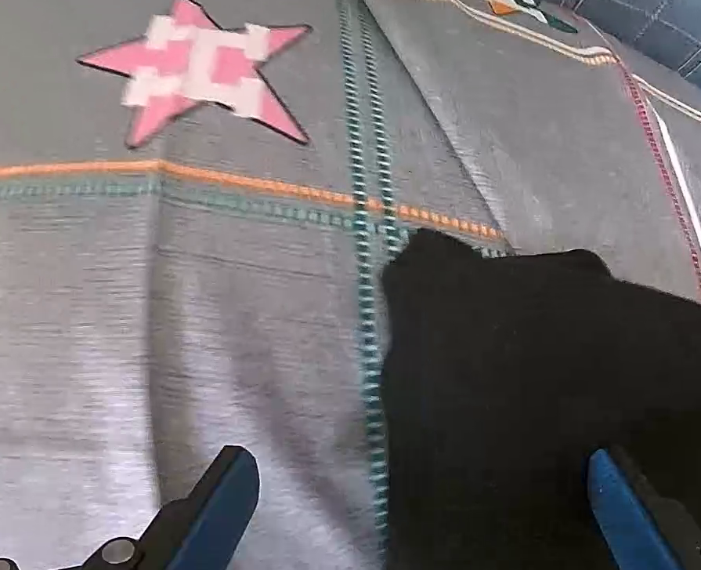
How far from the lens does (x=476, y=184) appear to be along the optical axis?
18.7 centimetres

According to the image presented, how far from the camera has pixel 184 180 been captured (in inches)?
6.28

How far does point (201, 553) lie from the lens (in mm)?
79

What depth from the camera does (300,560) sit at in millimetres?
122

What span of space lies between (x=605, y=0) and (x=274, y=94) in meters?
0.339

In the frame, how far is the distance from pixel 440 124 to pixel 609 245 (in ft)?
0.306

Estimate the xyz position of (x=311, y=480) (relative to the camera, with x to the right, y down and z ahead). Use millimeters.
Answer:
(-13, 56, 132)

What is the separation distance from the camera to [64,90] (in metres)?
0.166

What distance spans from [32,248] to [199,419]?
8.3 cm

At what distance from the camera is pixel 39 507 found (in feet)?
0.357

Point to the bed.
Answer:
(56, 317)

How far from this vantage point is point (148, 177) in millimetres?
157

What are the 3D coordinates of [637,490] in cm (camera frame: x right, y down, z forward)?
(6.0, 4.4, 8.3)

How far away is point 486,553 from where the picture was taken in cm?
11.4

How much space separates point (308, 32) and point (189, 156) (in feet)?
0.298

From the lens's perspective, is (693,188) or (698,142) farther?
(698,142)

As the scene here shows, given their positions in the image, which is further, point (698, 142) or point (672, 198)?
point (698, 142)

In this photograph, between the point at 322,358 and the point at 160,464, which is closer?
the point at 160,464
